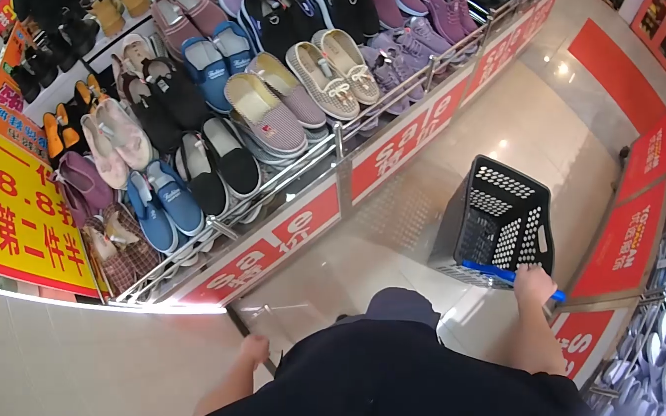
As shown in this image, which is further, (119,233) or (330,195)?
(330,195)

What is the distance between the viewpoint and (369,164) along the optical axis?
1.04 metres

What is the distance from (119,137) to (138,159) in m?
0.08

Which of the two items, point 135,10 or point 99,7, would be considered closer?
point 99,7

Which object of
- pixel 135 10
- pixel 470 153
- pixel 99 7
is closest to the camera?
pixel 99 7

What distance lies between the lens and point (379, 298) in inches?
34.92

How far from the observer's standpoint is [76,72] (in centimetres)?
65.1

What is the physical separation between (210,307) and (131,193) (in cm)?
65.1

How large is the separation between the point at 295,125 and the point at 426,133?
800 millimetres

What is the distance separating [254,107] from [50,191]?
691mm

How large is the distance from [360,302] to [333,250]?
30.3 cm

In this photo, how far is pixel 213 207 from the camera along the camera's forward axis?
2.271 feet

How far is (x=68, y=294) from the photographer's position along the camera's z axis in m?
0.51

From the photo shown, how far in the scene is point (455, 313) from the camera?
14.278 feet

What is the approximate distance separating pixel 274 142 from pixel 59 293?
0.65m

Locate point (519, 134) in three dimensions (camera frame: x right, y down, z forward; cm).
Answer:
(141.6, -50.6, 193.3)

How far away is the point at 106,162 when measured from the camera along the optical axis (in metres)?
0.64

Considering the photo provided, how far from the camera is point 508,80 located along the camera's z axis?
1.82 meters

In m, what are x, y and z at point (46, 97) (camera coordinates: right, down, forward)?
(-0.943, -0.353, 0.624)

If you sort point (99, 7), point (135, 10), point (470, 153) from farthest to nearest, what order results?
1. point (470, 153)
2. point (135, 10)
3. point (99, 7)

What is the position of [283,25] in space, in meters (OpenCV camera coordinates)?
(-0.113, -0.455, 0.658)

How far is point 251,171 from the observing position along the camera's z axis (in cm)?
69.7

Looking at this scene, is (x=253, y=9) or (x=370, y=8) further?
(x=370, y=8)
